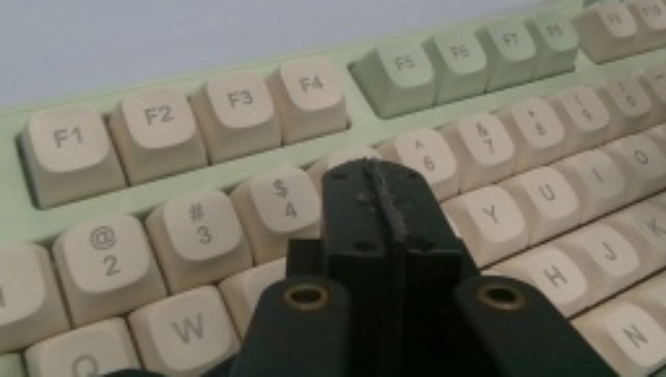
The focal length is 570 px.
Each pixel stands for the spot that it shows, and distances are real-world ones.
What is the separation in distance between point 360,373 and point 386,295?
0.037 feet

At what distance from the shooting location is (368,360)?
0.252 ft

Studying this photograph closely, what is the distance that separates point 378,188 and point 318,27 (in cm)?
13.5

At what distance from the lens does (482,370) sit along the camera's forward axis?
2.53 inches

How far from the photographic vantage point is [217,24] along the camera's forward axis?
199 mm

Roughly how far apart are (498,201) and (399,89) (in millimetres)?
37

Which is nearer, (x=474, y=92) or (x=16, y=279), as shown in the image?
(x=16, y=279)

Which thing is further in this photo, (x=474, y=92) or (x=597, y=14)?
(x=597, y=14)

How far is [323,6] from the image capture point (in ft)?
0.719

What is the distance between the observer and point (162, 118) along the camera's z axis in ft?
0.391

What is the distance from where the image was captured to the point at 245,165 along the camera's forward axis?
0.128 meters

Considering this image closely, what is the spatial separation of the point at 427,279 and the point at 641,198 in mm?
111

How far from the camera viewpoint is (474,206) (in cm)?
13.4

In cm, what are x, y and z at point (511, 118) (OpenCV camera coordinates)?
(4.7, -1.8, 15.0)

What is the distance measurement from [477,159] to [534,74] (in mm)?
48

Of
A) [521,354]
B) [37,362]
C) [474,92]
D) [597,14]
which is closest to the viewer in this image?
[521,354]

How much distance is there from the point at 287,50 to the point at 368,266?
13.9 centimetres

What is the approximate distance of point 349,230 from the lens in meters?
0.082

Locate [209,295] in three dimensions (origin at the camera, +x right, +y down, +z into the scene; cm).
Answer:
(-2.4, 2.0, 10.6)

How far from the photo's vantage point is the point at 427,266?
0.248 ft

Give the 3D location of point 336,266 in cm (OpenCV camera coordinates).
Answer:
(0.0, 1.1, 7.6)

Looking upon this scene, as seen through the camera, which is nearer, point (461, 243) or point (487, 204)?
point (461, 243)

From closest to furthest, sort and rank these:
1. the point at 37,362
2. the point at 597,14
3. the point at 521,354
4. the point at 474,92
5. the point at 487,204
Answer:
the point at 521,354, the point at 37,362, the point at 487,204, the point at 474,92, the point at 597,14
